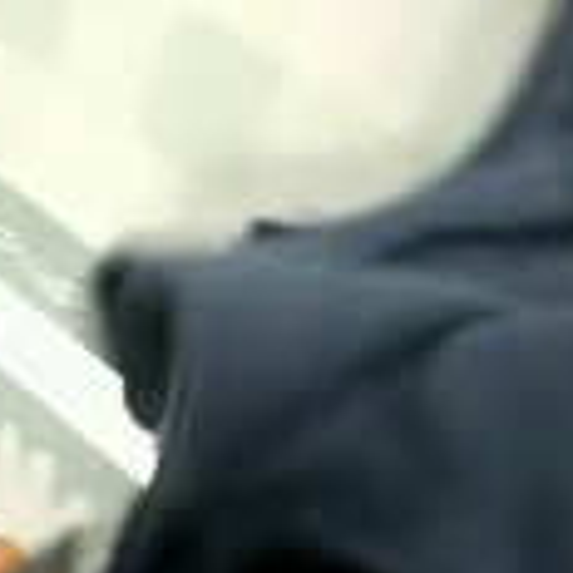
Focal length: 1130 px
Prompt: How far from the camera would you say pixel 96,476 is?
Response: 374 mm

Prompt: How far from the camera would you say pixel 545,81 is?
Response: 257 mm

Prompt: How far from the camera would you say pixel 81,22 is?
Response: 349 mm

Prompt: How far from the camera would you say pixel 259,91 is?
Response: 311 mm

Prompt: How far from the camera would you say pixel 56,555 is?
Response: 170 mm

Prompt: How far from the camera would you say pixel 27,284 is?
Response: 384 mm

